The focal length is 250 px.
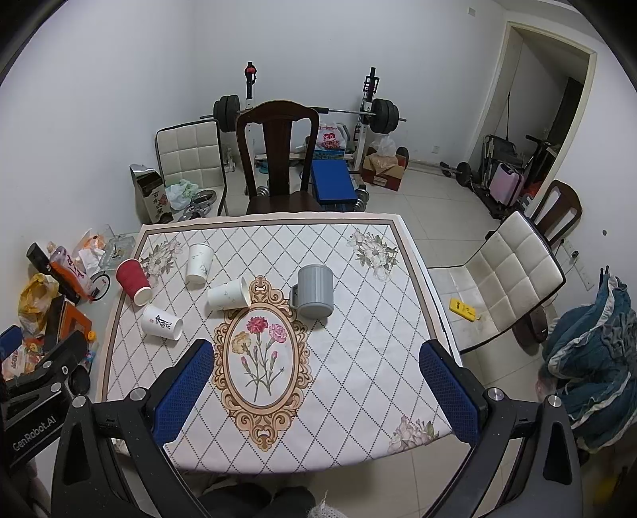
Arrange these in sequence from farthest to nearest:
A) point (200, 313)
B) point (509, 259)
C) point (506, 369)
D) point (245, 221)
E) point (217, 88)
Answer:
point (217, 88) → point (506, 369) → point (509, 259) → point (245, 221) → point (200, 313)

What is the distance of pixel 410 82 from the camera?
1.70 meters

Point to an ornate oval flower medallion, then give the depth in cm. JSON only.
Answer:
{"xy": [260, 354], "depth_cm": 49.9}

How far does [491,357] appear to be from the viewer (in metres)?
1.19

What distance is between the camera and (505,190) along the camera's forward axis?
1956mm

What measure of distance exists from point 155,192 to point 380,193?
1820mm

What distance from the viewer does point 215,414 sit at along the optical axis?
40.8cm

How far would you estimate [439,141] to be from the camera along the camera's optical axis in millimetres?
2279

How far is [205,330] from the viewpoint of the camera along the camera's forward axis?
1.700ft

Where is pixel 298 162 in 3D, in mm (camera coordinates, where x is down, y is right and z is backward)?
(-1060, -174, -2235)

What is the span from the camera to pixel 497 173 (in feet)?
6.62

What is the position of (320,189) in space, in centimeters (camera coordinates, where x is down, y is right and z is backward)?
(-58.8, 2.9, -170.2)

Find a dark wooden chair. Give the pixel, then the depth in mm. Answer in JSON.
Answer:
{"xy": [277, 159], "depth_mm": 1186}

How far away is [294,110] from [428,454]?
6.059 feet

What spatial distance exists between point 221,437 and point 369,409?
12.15 inches

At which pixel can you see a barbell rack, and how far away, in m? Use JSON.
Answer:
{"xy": [366, 106], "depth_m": 1.716}

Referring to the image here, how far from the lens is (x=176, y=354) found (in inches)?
18.66

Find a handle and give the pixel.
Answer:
[294, 297]

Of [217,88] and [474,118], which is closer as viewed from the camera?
[217,88]

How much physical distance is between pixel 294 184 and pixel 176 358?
68.75 inches

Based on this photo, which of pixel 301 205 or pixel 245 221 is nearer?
pixel 245 221
